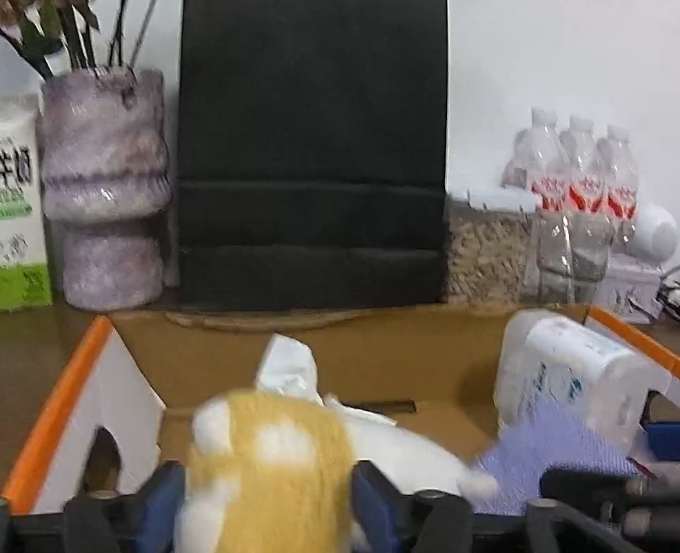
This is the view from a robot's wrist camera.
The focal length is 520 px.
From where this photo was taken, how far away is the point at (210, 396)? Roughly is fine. 302mm
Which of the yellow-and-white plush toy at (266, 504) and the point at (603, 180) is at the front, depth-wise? the yellow-and-white plush toy at (266, 504)
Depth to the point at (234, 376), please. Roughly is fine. 302mm
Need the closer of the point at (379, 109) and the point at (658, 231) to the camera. the point at (379, 109)
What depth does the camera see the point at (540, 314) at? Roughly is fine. 286mm
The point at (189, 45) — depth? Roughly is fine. 432mm
